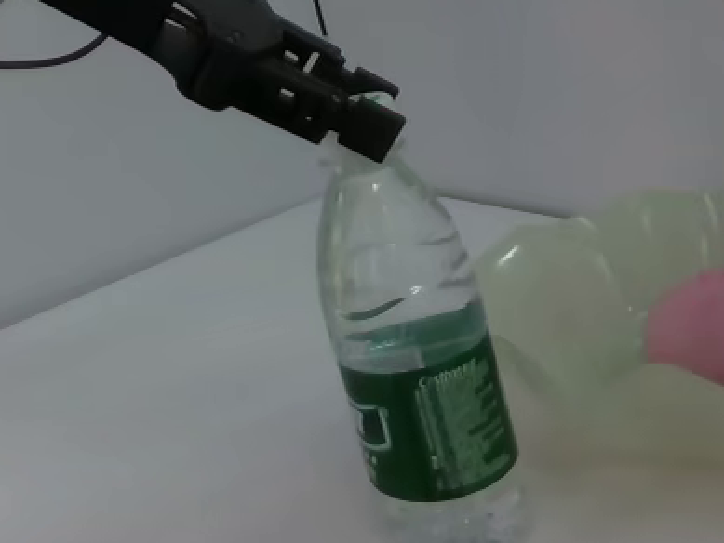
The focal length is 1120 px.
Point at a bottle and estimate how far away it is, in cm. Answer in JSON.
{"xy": [406, 326], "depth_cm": 41.3}
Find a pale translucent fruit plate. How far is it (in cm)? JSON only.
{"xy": [572, 285], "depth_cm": 57.9}
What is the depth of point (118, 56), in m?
0.882
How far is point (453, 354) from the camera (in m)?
0.412
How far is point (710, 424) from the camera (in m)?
0.420
